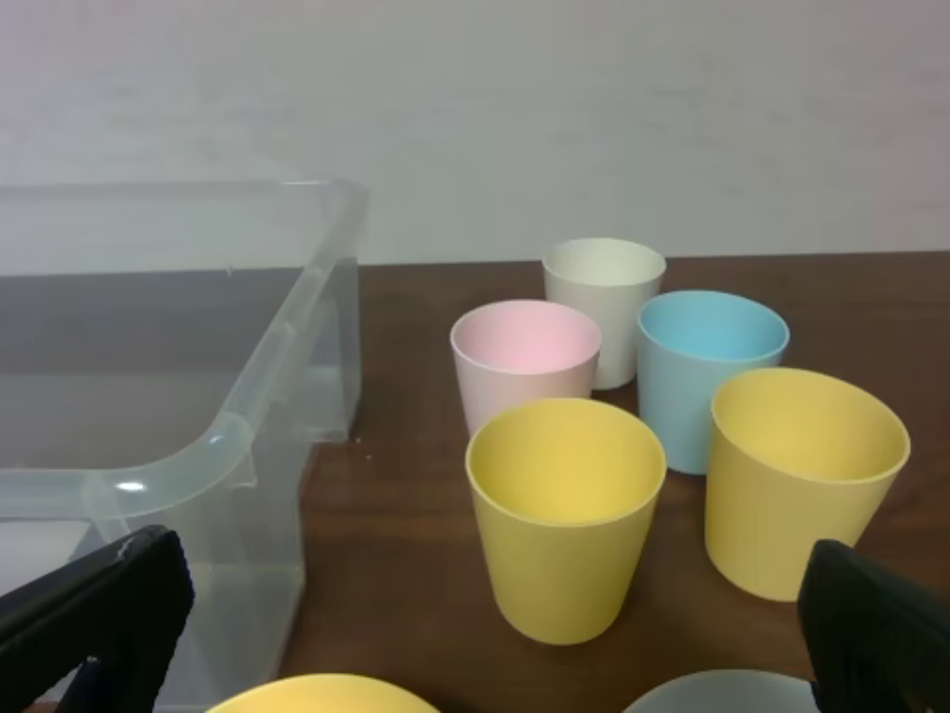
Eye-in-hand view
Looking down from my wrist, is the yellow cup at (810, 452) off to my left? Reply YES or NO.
NO.

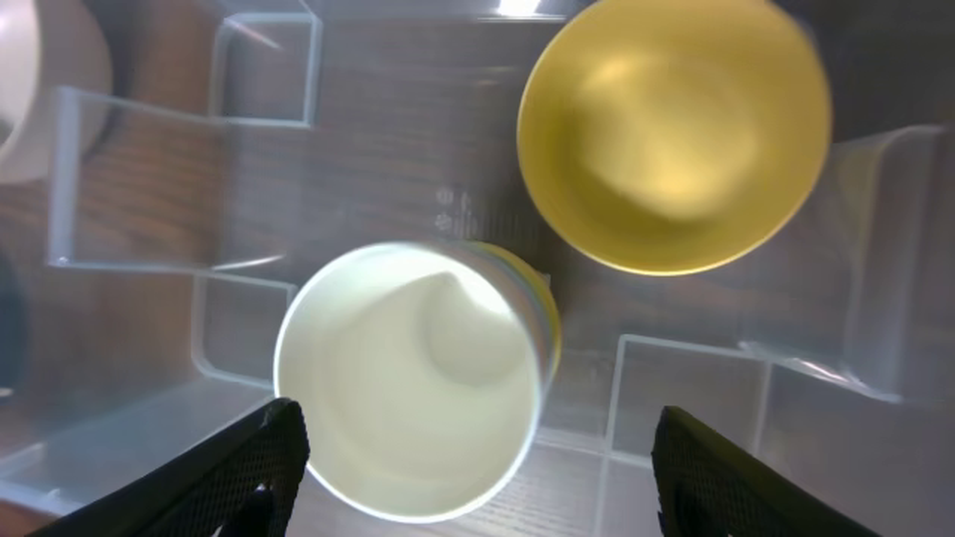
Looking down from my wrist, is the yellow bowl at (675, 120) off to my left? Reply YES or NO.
NO.

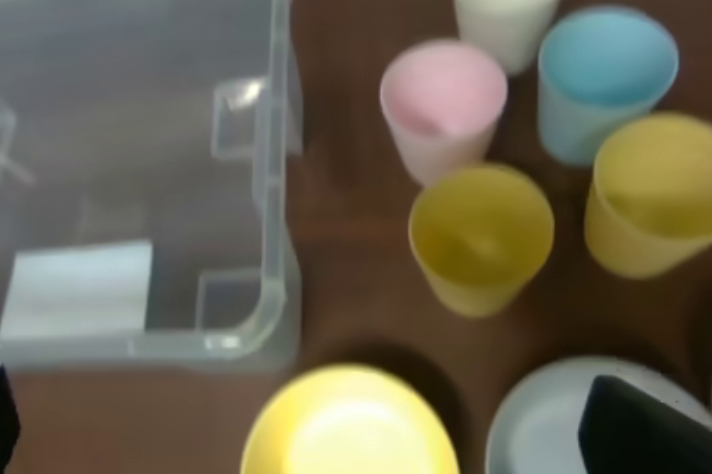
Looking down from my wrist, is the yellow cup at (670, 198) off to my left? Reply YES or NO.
NO.

